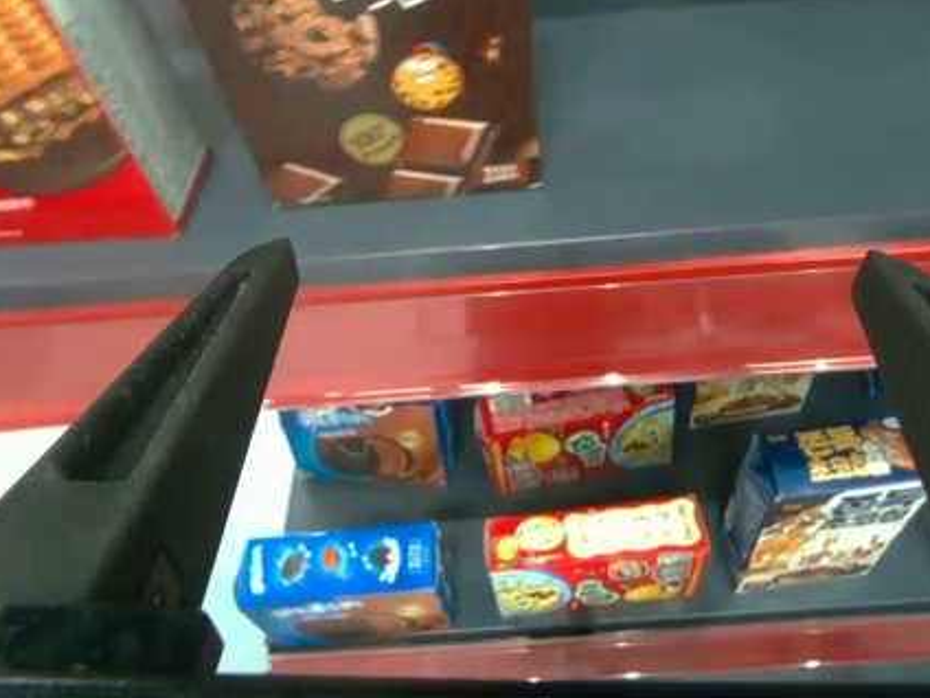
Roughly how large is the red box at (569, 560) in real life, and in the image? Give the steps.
Real span ≈ 13.8 cm
Endpoints: (489, 570), (709, 543)
Apparent span = sqrt((709 - 489)^2 + (570 - 543)^2) = 222 px
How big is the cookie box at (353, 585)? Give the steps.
Real span ≈ 12.8 cm
Endpoints: (235, 596), (443, 578)
Apparent span = sqrt((443 - 235)^2 + (596 - 578)^2) = 209 px
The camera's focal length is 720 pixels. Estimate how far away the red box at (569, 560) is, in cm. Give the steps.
Distance from the camera = focal length * real span / apparent span = 720 * 13.8 / 222 = 44.8 cm
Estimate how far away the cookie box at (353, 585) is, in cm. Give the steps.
Distance from the camera = focal length * real span / apparent span = 720 * 12.8 / 209 = 44.1 cm
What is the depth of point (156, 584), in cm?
7.8
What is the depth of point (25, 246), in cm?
21.6
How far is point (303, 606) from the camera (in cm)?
43.8
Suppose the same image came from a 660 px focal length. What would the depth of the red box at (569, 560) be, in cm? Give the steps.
Distance from the camera = focal length * real span / apparent span = 660 * 13.8 / 222 = 41.0 cm
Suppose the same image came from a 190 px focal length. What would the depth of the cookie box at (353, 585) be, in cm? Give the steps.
Distance from the camera = focal length * real span / apparent span = 190 * 12.8 / 209 = 11.6 cm
